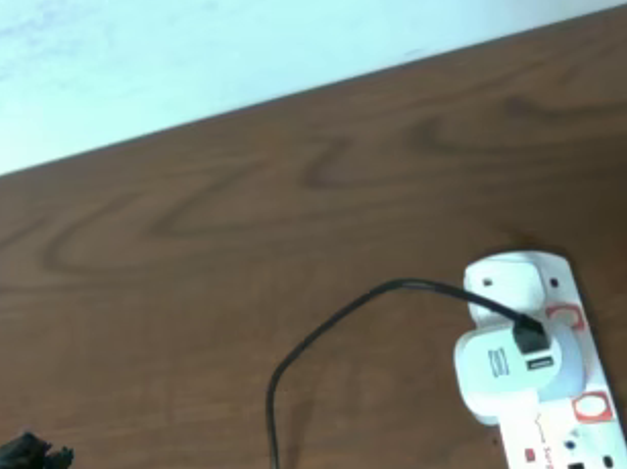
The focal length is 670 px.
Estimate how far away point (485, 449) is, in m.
0.40
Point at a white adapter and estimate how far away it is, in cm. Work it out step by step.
Position in the image: (536, 392)
Opposite edges: (505, 449), (616, 413)
Span in the image = √((616 - 505)² + (449 - 413)²) = 117 px
True span ≈ 6.5 cm
Depth = focal length · true span / span in the image = 670 · 6.5 / 117 = 37.2 cm
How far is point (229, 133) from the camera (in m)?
0.58
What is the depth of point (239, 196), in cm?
54.4
